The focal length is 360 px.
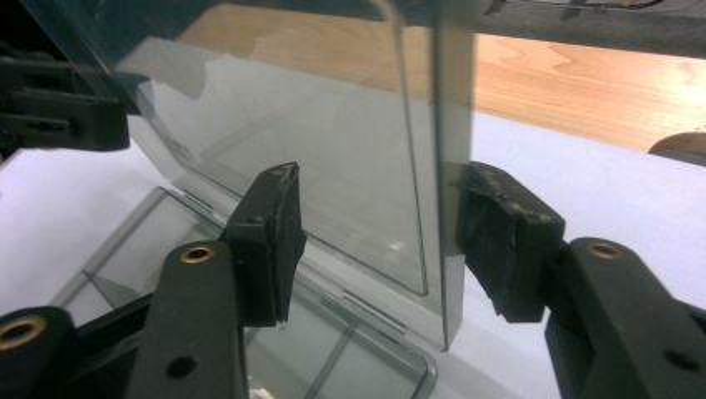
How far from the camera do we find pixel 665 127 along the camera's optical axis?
0.212 m

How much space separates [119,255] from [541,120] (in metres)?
0.284

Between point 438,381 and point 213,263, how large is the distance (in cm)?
13.4

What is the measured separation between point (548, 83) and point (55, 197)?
0.432 meters

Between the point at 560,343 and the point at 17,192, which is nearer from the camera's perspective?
the point at 560,343

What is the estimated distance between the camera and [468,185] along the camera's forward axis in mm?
99

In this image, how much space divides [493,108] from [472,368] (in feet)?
0.587

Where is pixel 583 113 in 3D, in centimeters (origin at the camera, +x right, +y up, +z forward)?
(15.1, 5.7, 23.4)

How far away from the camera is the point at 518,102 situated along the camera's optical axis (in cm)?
25.5

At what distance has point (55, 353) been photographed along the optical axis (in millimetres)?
53

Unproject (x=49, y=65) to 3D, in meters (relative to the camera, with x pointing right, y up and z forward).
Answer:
(-0.160, 0.072, 0.190)

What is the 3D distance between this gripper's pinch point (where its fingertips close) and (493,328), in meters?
0.092

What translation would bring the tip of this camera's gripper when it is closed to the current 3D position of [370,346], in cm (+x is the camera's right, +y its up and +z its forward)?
(0.0, -6.3, 6.3)

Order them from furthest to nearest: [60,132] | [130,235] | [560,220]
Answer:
[130,235], [60,132], [560,220]

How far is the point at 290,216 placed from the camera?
0.295 ft

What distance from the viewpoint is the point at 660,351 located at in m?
0.051

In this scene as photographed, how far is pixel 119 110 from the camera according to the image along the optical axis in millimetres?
163

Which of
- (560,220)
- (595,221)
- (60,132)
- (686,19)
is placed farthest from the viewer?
(686,19)

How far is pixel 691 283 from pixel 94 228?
1.246ft

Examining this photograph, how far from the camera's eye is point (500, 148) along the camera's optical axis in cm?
21.4

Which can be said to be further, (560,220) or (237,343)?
(560,220)

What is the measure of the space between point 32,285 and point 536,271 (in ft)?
1.162

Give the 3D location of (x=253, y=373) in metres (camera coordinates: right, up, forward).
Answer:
(-0.051, -0.089, 0.186)

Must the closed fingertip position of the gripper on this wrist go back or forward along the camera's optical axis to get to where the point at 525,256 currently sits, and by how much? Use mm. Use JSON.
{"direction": "back", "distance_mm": 34}

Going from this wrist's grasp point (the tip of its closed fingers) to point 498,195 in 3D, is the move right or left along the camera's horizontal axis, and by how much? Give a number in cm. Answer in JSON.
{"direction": "right", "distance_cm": 2.6}

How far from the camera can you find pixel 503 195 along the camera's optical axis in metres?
0.086

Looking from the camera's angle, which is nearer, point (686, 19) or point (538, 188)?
point (538, 188)
